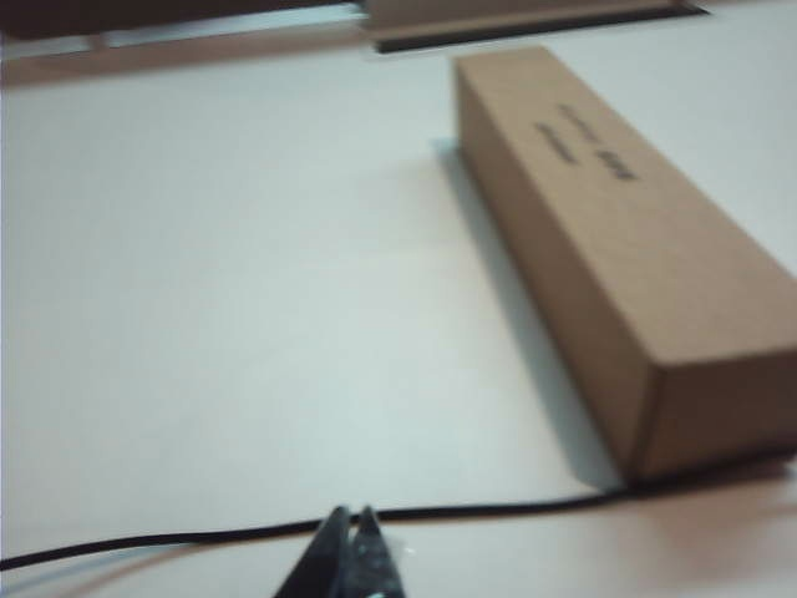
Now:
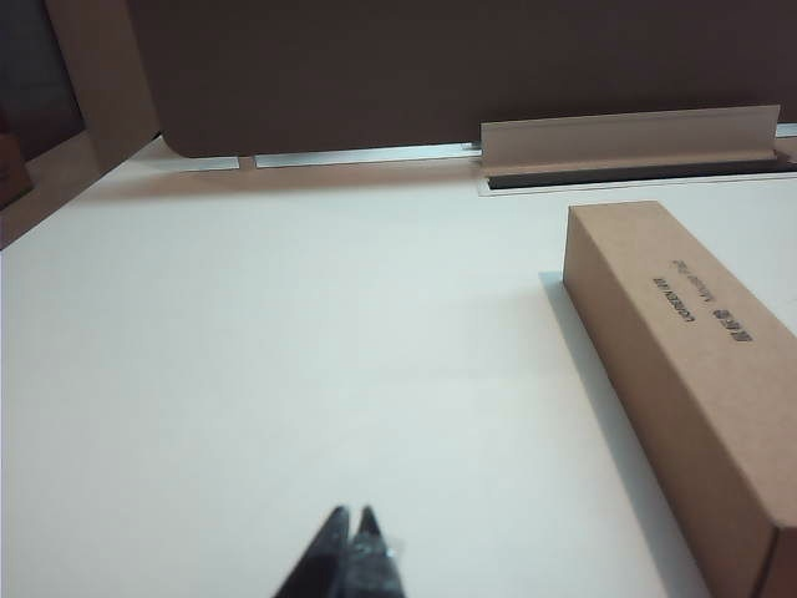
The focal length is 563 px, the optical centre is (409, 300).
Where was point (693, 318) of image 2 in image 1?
[575, 161]
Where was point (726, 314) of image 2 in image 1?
[611, 155]
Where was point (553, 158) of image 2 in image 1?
[446, 16]
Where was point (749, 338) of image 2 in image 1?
[632, 176]
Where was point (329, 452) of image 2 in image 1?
[199, 352]
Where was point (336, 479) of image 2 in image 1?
[208, 379]
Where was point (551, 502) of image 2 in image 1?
[439, 372]
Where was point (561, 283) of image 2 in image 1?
[454, 149]
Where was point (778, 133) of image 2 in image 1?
out of view
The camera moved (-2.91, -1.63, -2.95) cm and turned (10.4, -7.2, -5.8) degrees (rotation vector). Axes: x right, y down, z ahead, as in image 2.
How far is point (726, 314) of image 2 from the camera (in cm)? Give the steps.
Match in image 1: (611, 155)
Lens distortion: small
Corrected for the turn = (611, 155) rotated by (-10.4, 7.2, 5.8) degrees = (697, 280)
Shift in y = 280 - 314 = -34 px
Pixels from centre = 280 - 300 = -20 px
Depth = (focal length * move down - pixels from centre * move ahead) / shift = (563 * (-1.63) - (-20) * (-2.95)) / (-34) = (-917.69 - 59) / (-34) = -976.69 / (-34) = 28.7 cm
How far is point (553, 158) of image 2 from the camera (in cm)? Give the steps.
Match in image 1: (446, 16)
Lens distortion: small
Corrected for the turn = (446, 16) rotated by (-10.4, 7.2, 5.8) degrees = (535, 139)
Shift in y = 139 - 158 = -19 px
Pixels from centre = 139 - 300 = -161 px
Depth = (focal length * move down - pixels from centre * move ahead) / shift = (563 * (-1.63) - (-161) * (-2.95)) / (-19) = (-917.69 - 474.95) / (-19) = -1392.64 / (-19) = 73.3 cm
